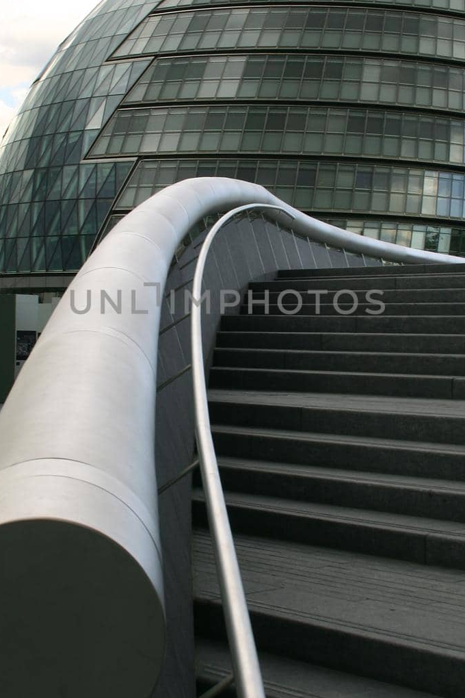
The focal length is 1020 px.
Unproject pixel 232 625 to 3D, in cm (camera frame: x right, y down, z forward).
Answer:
(0, 60, 225)

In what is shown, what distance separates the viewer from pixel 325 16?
4211cm

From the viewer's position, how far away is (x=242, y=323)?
8126mm

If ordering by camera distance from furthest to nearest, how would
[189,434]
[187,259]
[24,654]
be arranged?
[187,259] > [189,434] > [24,654]

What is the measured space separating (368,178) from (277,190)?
3.88m

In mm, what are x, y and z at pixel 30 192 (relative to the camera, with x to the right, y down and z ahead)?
(-9797, -7574, 48858)

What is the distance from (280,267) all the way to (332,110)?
1245 inches

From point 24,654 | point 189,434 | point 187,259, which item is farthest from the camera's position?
point 187,259

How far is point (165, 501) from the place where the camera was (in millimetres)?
3856

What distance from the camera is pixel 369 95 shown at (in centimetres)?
4123

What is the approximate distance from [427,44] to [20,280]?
21.8 m

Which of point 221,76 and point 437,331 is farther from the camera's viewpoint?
point 221,76

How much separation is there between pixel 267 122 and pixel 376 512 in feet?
124

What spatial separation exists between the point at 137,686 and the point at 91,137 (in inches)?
1755

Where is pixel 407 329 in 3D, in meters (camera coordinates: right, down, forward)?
(1.31, -0.15, 7.63)

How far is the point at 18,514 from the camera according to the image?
7.09 ft

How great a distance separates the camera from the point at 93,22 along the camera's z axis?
50.7 metres

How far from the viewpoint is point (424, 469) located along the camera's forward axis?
5032 mm

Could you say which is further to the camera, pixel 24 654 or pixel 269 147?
pixel 269 147

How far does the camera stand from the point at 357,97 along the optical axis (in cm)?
4108

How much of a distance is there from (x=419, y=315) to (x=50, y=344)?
510 centimetres

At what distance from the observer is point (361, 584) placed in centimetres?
410

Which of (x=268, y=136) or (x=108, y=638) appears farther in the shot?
(x=268, y=136)
